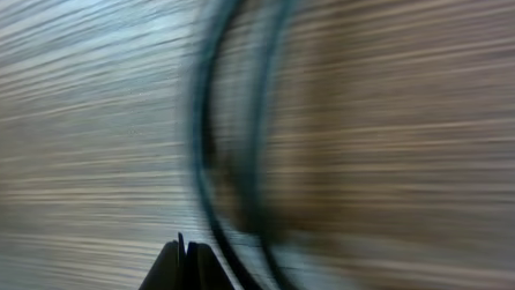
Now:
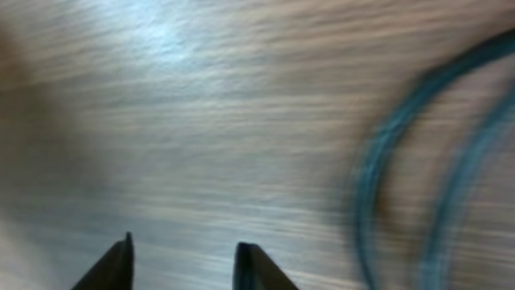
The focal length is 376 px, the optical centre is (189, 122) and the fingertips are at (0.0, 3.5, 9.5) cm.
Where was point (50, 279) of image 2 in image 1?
out of view
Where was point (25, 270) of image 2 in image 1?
out of view
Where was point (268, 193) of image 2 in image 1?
[123, 158]
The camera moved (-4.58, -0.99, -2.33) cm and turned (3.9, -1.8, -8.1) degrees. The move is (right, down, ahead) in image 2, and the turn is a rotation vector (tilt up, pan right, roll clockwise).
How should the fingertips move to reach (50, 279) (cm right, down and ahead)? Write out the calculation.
Match in image 1: out of view, so can't triangulate
Depth by eye ≈ 22.1 cm
Right of the camera = (x - centre x) · depth / focal length = (50 - 189) · 22.1 / 376 = -8.2 cm
Down from the camera = (y - centre y) · depth / focal length = (279 - 122) · 22.1 / 376 = 9.2 cm
Offset = (right, down, depth) - fingertips = (-8.2, 9.2, 22.1) - (0.0, 3.5, 9.5) = (-8.2, 5.7, 12.6) cm
Is that point where the fingertips would close? no
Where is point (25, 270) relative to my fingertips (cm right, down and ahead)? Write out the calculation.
Match in image 1: out of view, so can't triangulate
Depth by eye ≈ 23.3 cm
Right of the camera = (x - centre x) · depth / focal length = (25 - 189) · 23.3 / 376 = -10.2 cm
Down from the camera = (y - centre y) · depth / focal length = (270 - 122) · 23.3 / 376 = 9.2 cm
Offset = (right, down, depth) - fingertips = (-10.2, 9.2, 23.3) - (0.0, 3.5, 9.5) = (-10.2, 5.7, 13.8) cm
Is that point where the fingertips would close? no
